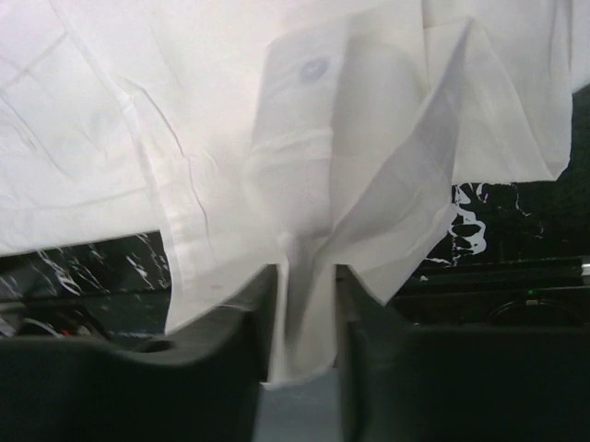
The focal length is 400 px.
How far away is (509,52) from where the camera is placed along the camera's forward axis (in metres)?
0.184

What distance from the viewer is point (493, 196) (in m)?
0.232

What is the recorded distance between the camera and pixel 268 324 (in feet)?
0.414

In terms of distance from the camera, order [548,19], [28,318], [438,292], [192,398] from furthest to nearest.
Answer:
[28,318], [438,292], [548,19], [192,398]

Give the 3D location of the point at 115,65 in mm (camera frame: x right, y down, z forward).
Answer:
(-112, -98, 260)

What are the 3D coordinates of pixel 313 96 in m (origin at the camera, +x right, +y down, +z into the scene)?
(0.010, -0.062, 0.199)

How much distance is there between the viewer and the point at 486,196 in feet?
0.767

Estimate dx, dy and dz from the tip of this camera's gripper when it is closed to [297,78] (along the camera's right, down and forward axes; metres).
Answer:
(-0.002, -0.092, 0.056)

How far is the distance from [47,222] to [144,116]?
0.188 meters

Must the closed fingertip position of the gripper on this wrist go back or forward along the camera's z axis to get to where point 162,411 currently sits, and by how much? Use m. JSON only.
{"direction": "back", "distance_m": 0.091}

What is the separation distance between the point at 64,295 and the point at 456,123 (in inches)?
19.90

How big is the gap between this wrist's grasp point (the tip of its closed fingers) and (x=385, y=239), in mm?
46

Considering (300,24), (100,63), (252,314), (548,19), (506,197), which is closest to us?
(252,314)

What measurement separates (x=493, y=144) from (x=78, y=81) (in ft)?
0.879

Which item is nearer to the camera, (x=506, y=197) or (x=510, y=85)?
(x=510, y=85)

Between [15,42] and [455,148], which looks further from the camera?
[15,42]

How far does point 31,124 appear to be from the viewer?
0.322 meters

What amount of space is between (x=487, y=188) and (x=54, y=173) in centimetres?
33.3

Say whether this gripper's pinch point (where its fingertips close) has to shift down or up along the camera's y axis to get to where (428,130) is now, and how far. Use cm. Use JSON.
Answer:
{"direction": "up", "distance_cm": 6.2}

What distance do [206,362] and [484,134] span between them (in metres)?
0.193

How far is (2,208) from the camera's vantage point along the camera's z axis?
1.307 feet

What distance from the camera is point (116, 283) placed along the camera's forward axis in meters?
0.452

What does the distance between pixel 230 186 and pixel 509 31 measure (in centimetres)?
18.3

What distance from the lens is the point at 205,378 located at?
76mm

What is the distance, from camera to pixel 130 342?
0.536 meters

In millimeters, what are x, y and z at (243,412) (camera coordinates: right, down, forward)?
(-14, 54, 112)

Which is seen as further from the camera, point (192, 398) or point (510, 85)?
point (510, 85)
